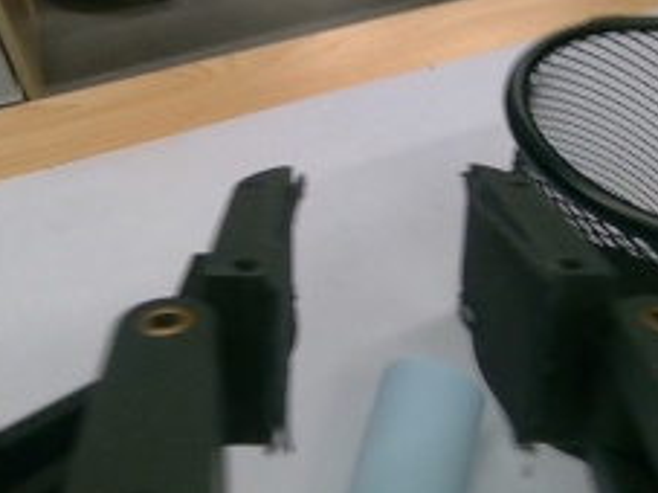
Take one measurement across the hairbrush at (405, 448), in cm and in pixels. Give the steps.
Real span ≈ 3.1 cm
Opposite edges: (362, 437), (474, 467)
Span in pixels = sqrt((474 - 362)^2 + (467 - 437)^2) = 116 px
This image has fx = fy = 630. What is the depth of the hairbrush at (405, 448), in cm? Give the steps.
Depth = focal length * real span / span in pixels = 630 * 3.1 / 116 = 16.8 cm
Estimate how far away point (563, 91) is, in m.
0.174
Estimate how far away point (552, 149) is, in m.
0.117
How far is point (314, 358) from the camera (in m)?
0.209
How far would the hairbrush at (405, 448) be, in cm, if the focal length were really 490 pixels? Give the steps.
Depth = focal length * real span / span in pixels = 490 * 3.1 / 116 = 13.1 cm
